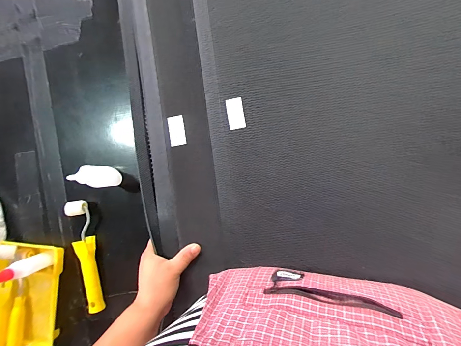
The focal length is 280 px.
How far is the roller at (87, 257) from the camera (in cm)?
50.7
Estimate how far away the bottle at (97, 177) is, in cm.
45.9
